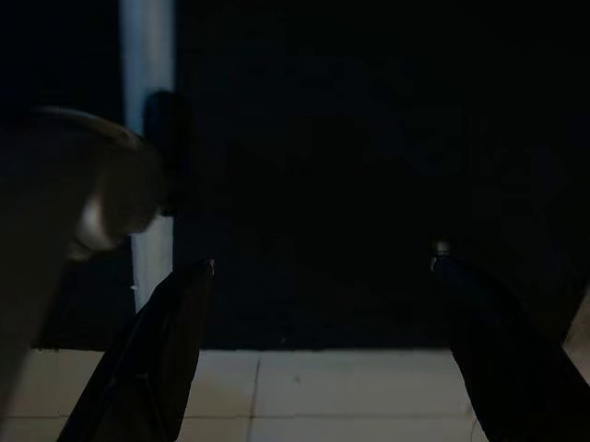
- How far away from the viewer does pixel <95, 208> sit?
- 0.220 m.
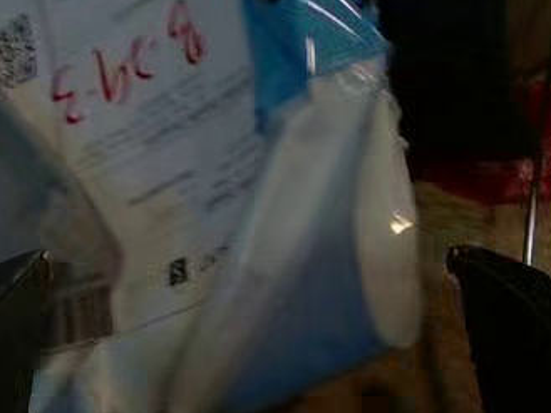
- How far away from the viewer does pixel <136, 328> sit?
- 0.121 m.
